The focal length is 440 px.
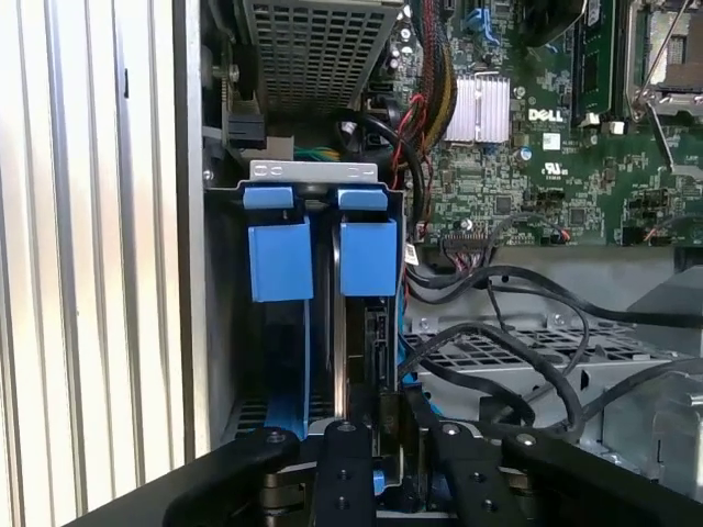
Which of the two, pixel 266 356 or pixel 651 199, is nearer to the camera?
pixel 266 356

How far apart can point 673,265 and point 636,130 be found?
11.2 cm

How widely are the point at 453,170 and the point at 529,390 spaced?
0.15 m

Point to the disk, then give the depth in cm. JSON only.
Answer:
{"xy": [357, 329], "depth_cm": 16.1}

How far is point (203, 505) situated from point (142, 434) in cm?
24.8

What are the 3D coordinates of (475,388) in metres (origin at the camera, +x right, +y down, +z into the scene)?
(0.062, 0.060, 0.217)

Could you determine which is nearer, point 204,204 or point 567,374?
point 204,204

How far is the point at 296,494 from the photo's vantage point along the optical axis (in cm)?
10.0

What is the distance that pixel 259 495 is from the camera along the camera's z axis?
9.8 cm

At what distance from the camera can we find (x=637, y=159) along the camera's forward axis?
31.7cm

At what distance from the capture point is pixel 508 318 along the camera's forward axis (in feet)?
1.07

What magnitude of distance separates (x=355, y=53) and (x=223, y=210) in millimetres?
84

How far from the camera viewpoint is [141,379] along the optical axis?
29.3 centimetres

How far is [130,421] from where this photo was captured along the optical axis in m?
0.29

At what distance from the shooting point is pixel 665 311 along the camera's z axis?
263mm

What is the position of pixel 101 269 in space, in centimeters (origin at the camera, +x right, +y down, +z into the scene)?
(-16.5, 0.0, 28.6)

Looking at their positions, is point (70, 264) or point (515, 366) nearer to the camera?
point (515, 366)

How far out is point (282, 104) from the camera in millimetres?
247
